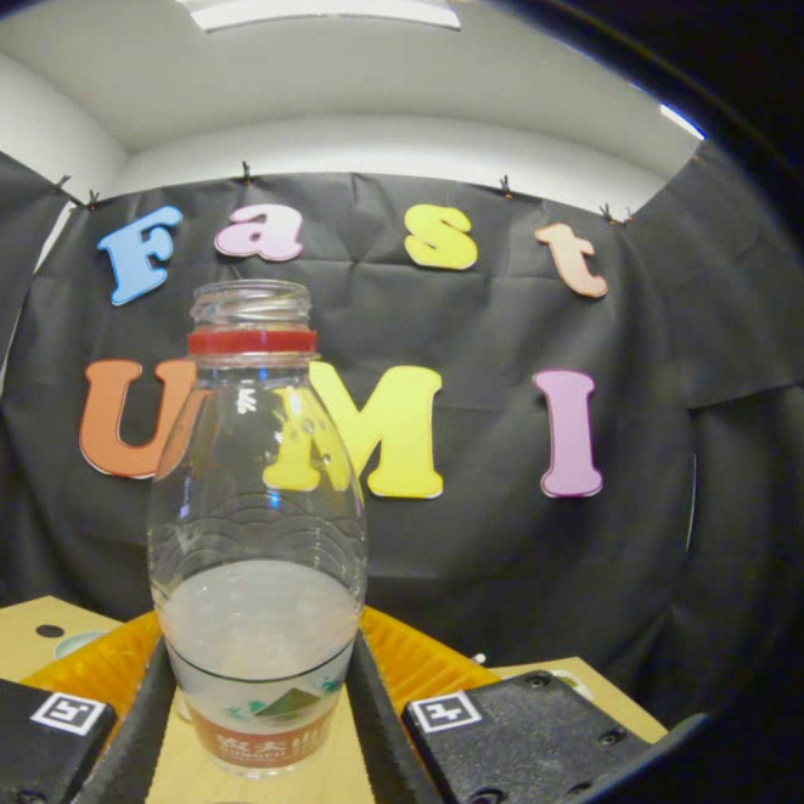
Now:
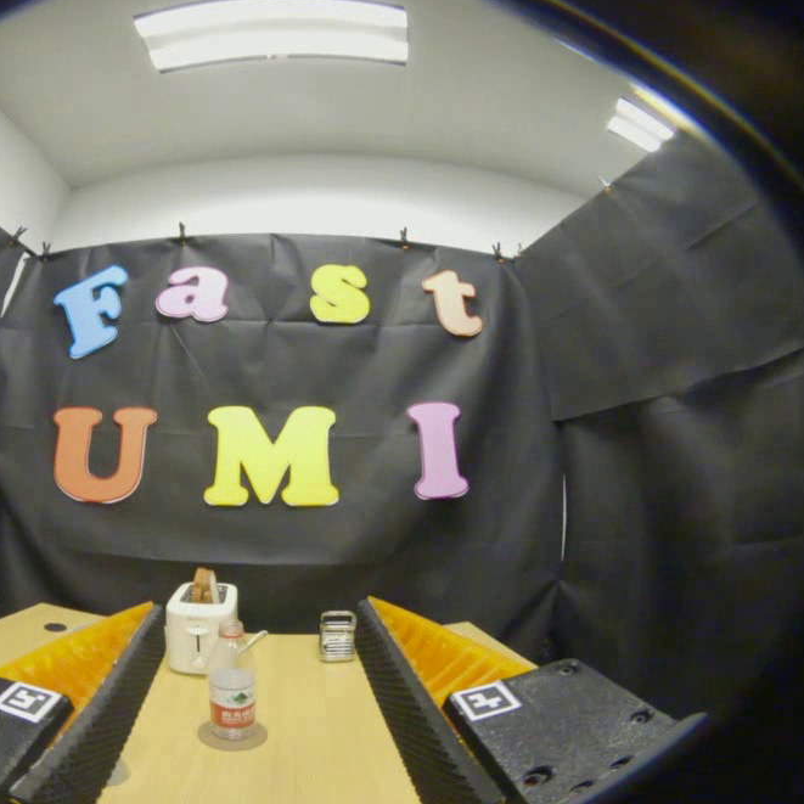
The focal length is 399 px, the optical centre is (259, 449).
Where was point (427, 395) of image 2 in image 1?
[554, 363]
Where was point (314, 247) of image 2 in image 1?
[404, 189]
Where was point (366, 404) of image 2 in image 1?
[480, 368]
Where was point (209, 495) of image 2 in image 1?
[270, 475]
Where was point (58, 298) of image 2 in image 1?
[103, 243]
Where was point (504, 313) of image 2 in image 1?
[626, 278]
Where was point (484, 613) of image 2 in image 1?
[589, 644]
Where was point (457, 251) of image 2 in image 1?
[566, 206]
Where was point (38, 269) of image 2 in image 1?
[83, 218]
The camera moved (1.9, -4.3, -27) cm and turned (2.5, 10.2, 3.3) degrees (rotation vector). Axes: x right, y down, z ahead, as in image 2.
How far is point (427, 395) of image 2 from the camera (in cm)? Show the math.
Match in image 1: (554, 363)
Lens distortion: too large to triangulate
Depth ≈ 105.7 cm
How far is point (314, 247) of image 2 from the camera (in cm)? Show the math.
Match in image 1: (404, 189)
Lens distortion: too large to triangulate
Depth ≈ 121.2 cm
